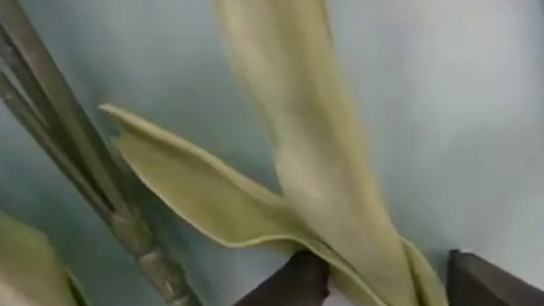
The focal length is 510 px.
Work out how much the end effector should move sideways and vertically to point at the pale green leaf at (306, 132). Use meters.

0.02m to the left, 0.03m up.

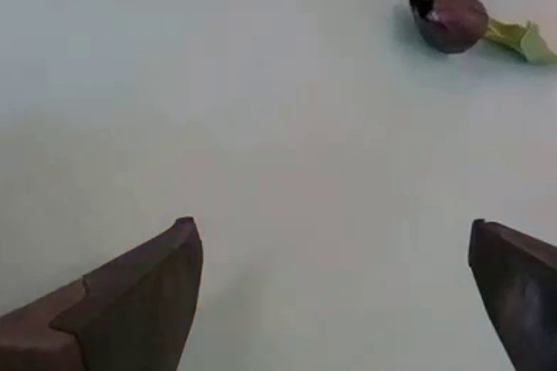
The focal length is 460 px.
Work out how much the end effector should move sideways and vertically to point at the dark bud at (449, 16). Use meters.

0.07m to the right, 0.04m up.

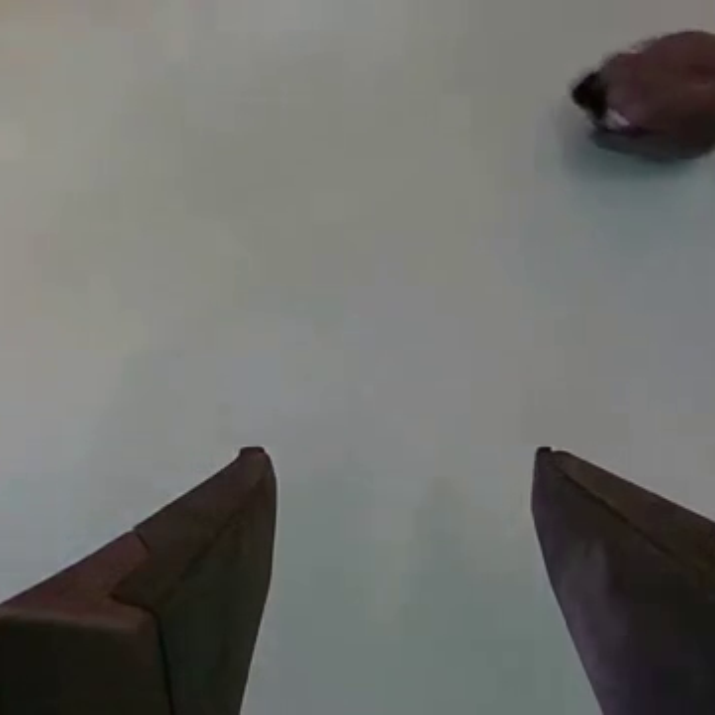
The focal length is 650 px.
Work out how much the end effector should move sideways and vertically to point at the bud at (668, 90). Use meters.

0.08m to the right, 0.07m up.

